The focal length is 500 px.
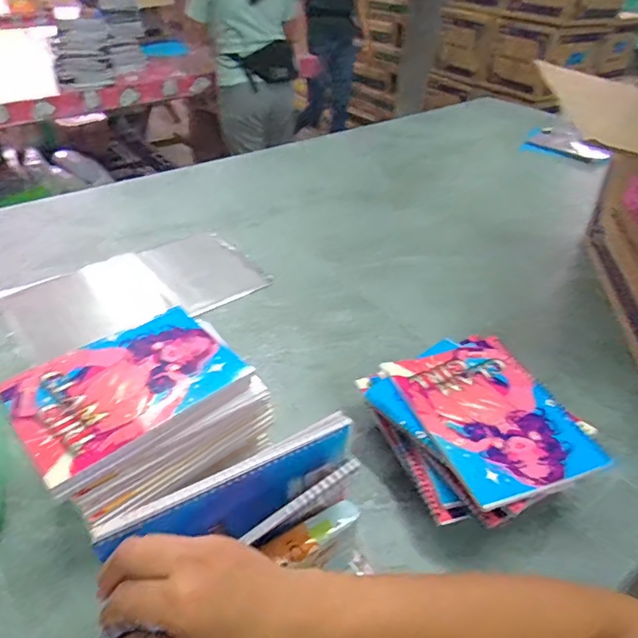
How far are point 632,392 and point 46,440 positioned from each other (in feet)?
2.487

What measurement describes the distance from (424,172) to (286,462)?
1.025 meters

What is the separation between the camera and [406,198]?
4.203 feet

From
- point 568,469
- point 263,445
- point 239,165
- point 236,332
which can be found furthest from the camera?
point 239,165

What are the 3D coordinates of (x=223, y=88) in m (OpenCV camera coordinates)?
(-0.409, -0.988, 2.148)

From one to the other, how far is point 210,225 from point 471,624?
103.8 centimetres

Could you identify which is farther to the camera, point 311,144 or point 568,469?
point 311,144

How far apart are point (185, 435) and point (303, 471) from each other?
0.466 ft

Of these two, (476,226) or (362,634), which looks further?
(476,226)

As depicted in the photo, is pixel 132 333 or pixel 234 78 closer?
pixel 132 333

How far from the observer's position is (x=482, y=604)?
318 millimetres

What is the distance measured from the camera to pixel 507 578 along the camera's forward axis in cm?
33.1

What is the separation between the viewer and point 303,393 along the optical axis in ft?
2.289

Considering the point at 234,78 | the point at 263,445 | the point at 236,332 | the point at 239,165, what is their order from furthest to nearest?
the point at 234,78 > the point at 239,165 > the point at 236,332 > the point at 263,445

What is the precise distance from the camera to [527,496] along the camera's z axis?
18.04 inches

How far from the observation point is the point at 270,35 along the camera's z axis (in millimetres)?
2043

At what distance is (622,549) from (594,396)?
0.756ft

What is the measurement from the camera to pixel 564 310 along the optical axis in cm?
85.5

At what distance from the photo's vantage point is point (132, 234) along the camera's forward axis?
3.820ft

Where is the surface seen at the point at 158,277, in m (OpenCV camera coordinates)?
(-0.314, -0.080, 0.976)

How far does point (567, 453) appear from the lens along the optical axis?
19.58 inches

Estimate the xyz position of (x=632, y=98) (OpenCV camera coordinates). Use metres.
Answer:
(0.482, -0.339, 0.772)

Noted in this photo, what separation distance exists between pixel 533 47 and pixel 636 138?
1.555 metres
